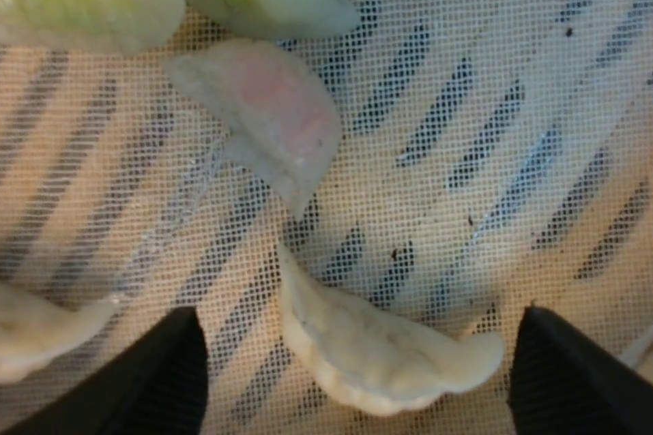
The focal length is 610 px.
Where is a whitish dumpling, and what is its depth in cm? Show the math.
Pixel: (379, 352)
Edges: (281, 311), (471, 389)
Span in pixels = √((471 − 281)² + (389 − 311)²) = 205 px
Real span ≈ 4.6 cm
Depth = focal length × real span ÷ span in pixels = 610 × 4.6 ÷ 205 = 13.7 cm
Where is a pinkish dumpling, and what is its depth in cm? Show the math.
Pixel: (271, 115)
Edges: (216, 44), (321, 178)
Span in pixels = √((321 − 216)² + (178 − 44)²) = 170 px
Real span ≈ 3.6 cm
Depth = focal length × real span ÷ span in pixels = 610 × 3.6 ÷ 170 = 12.9 cm
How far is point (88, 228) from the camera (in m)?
0.141
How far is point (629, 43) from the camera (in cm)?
14.6
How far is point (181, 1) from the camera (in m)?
0.128
